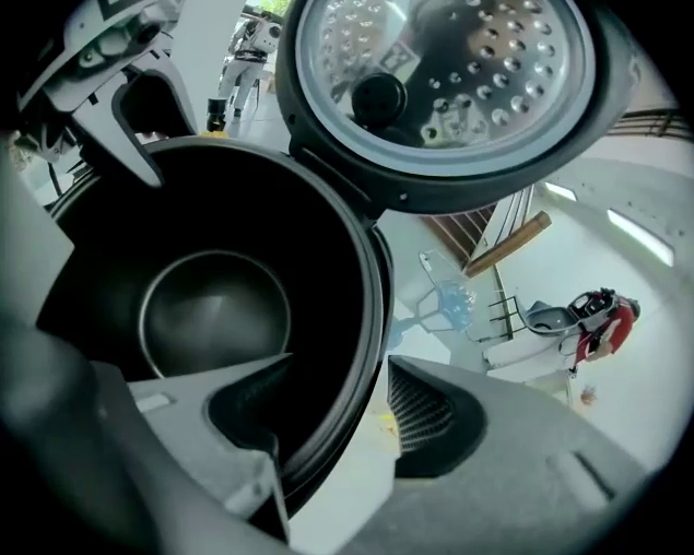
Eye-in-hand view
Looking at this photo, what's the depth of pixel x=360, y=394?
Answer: 6.8 cm.
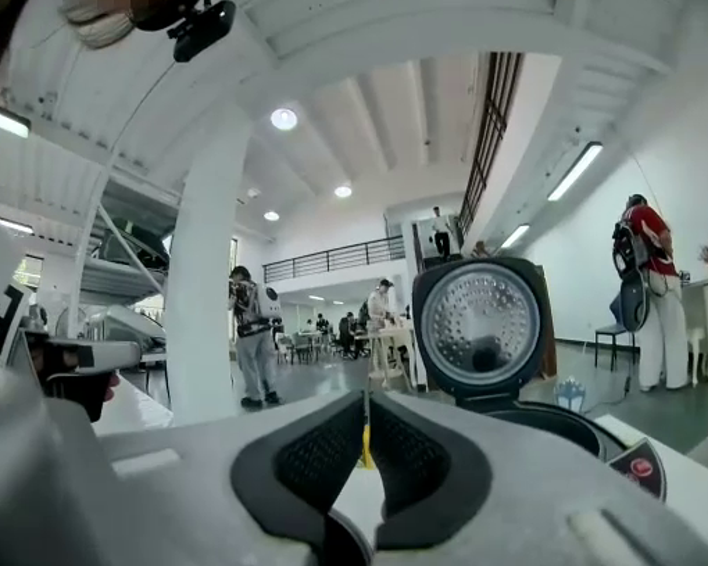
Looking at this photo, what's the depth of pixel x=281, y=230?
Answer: 750.0 cm.
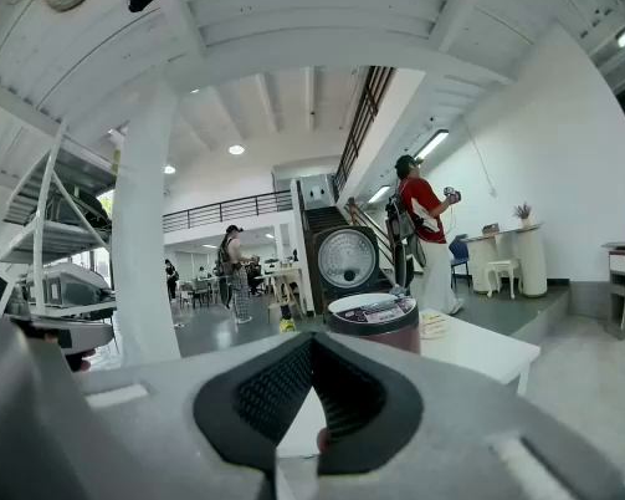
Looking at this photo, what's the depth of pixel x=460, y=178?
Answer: 249.2 cm.
